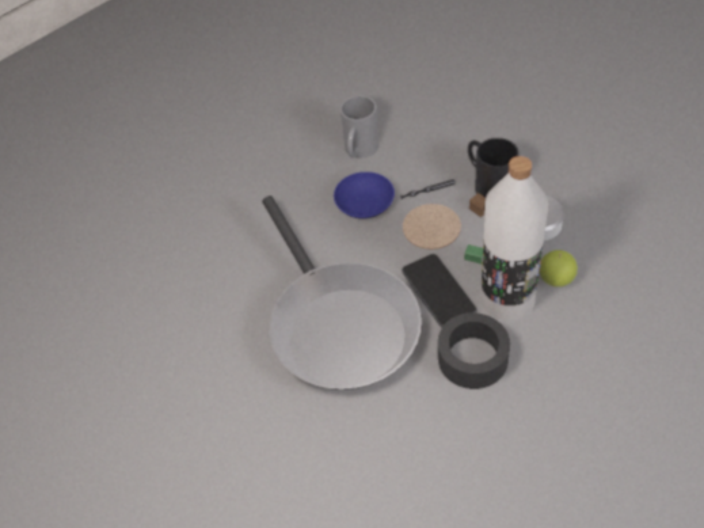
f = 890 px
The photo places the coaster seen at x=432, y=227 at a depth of 1.56 metres.
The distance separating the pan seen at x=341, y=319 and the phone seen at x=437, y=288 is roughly 0.17 metres.
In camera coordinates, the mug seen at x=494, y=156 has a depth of 1.59 metres.
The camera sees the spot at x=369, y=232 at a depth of 1.57 metres.
